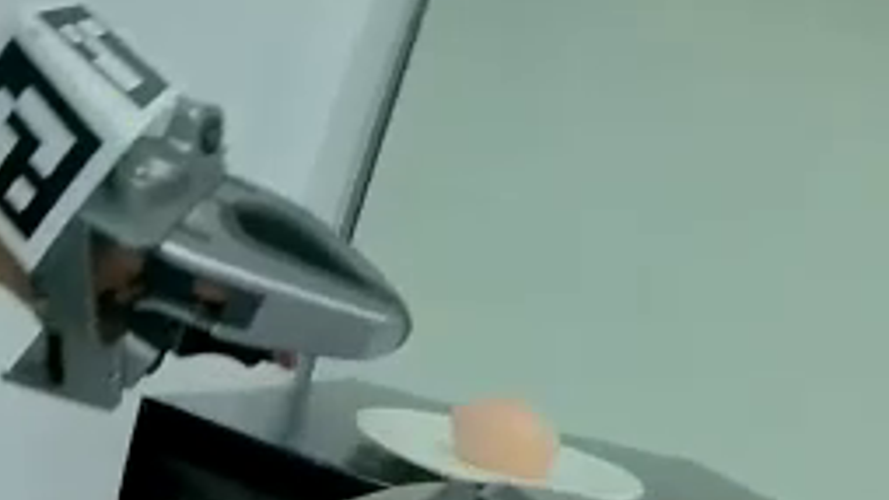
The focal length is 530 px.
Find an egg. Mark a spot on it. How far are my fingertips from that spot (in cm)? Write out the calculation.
Where the fingertips would meet: pixel (447, 471), depth ~ 10.7 cm
Egg: pixel (505, 435), depth ~ 24.1 cm
Ahead = object depth - fingertip depth = 24.1 - 10.7 = 13.4 cm
Right of the fingertips ~ 1.9 cm
Down from the fingertips ~ 4.8 cm
Straight-line distance = sqrt(ahead**2 + right**2 + down**2) = sqrt(13.4**2 + 1.9**2 + 4.8**2) = 14.4 cm
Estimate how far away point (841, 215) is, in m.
0.912
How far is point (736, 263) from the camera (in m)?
0.895
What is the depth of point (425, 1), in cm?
97.6
